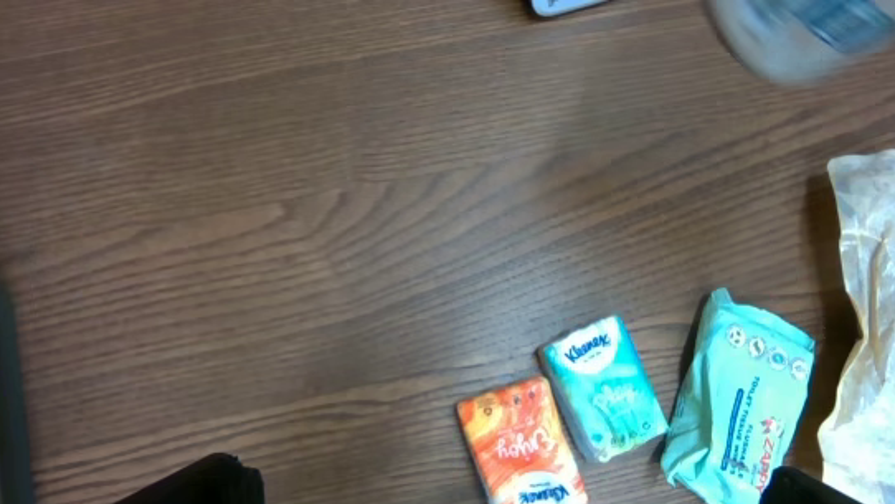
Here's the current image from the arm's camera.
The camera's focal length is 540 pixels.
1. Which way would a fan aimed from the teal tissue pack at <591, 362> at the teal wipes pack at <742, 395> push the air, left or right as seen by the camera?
right
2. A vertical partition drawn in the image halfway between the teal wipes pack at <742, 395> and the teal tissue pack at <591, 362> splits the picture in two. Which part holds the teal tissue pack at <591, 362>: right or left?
left
